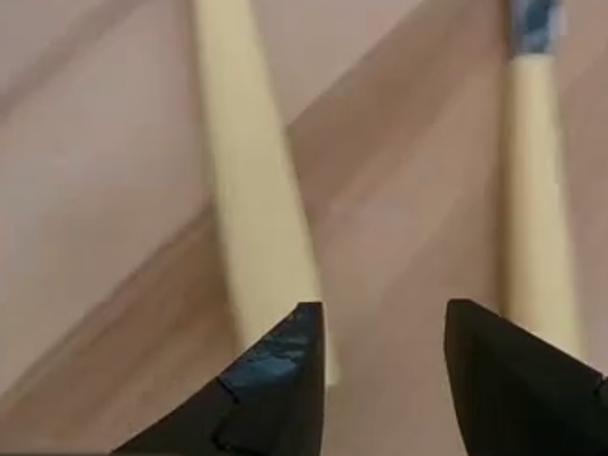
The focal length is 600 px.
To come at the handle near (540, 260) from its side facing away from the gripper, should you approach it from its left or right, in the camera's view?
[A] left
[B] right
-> [B]
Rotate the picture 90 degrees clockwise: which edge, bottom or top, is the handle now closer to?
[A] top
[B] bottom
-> [B]
